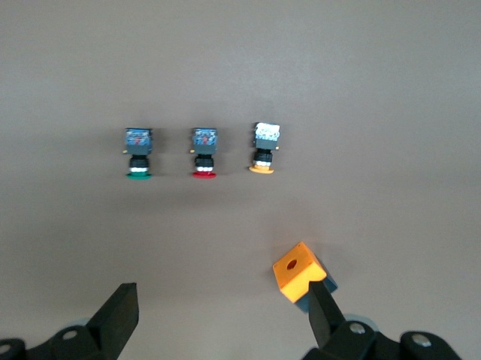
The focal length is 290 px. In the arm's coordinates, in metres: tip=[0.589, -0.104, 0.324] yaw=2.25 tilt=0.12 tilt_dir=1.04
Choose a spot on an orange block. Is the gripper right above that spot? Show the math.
Orange block: pixel (297, 268)
Where the gripper would land: (225, 172)
Offset right in the picture ≈ 0.115 m
Offset up in the picture ≈ -0.151 m
Picture right, in the arm's axes = (cos(yaw), sin(yaw)) = (cos(2.25), sin(2.25)) = (-0.628, 0.778)
Picture up, in the arm's axes = (-sin(yaw), cos(yaw)) = (-0.778, -0.628)
Move = offset right × picture right + offset up × picture up = 0.115 × (-0.628, 0.778) + (-0.151) × (-0.778, -0.628) = (0.045, 0.184) m
Target = tip + move = (0.589, -0.104) + (0.045, 0.184) = (0.634, 0.080) m
Length of the move = √(0.045² + 0.184²) = 0.189 m
Lined up (within 0.02 m)? 0.189 ≥ 0.02, so no
